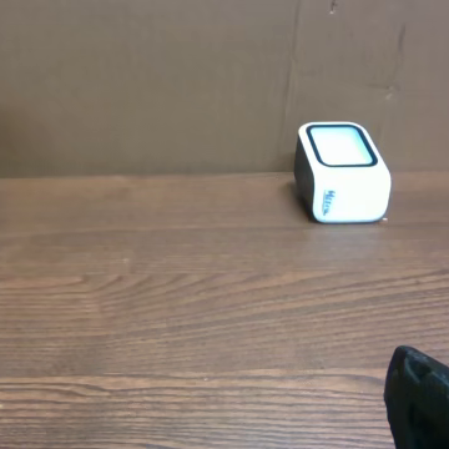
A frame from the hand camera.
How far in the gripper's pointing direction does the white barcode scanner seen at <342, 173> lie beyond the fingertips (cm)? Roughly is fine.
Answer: 37 cm.
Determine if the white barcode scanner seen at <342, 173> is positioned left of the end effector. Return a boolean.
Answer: False
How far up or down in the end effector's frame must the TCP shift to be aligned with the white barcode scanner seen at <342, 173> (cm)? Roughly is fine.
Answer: 8 cm down.
